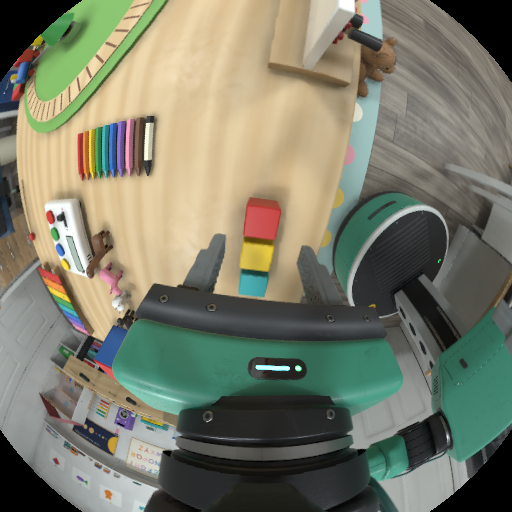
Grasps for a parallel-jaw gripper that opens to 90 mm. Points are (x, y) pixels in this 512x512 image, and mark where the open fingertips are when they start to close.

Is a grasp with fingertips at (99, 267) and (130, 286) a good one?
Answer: Yes

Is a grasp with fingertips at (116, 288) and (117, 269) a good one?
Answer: Yes

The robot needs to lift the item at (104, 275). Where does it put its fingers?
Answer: [[99, 265], [130, 288]]

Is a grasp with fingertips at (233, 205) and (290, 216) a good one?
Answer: Yes

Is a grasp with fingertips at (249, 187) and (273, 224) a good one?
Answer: No

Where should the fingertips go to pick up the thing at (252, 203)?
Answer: [[237, 211], [285, 218]]

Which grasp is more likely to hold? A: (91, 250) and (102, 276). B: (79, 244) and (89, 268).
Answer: A

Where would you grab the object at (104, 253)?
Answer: [[87, 256], [103, 261]]

